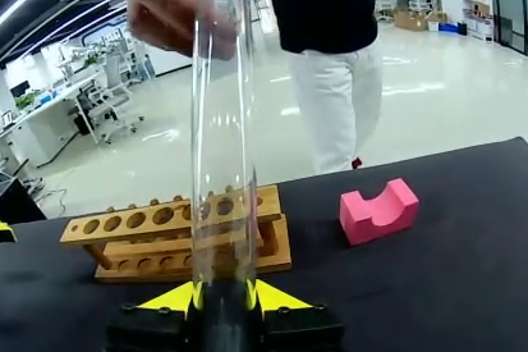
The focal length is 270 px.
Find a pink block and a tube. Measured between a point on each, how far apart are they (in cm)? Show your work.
Pink block: pixel (367, 220), depth ≈ 23.5 cm
Tube: pixel (225, 188), depth ≈ 8.7 cm
Gap in the image plane ≈ 13.5 cm
Depth gap = 23.5 − 8.7 = 14.8 cm
Straight-line distance = √(gap in the image plane² + depth gap²) = √(13.5² + 14.8²) = 20.0 cm
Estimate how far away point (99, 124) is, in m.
3.25
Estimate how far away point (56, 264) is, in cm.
34.7
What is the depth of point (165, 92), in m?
3.77
